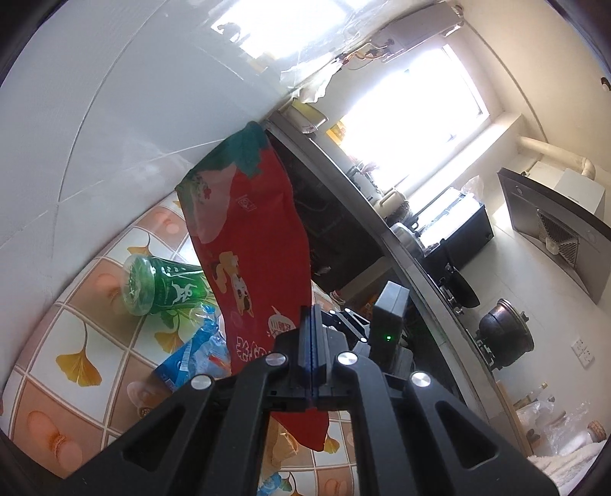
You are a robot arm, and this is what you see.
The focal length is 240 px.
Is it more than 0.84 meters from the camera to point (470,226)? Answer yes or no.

yes

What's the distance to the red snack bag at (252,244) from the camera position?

0.13 meters

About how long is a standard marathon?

A standard marathon is about 42.2 kilometres long.

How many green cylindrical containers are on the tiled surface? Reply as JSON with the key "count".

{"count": 1}

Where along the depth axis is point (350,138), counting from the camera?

1.63 meters

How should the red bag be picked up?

Grip it gently by an edge so that it isn't crushed or torn.

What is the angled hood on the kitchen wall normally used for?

Drawing away cooking smoke and steam

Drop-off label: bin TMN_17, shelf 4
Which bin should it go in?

It should go in bin TMN_17.

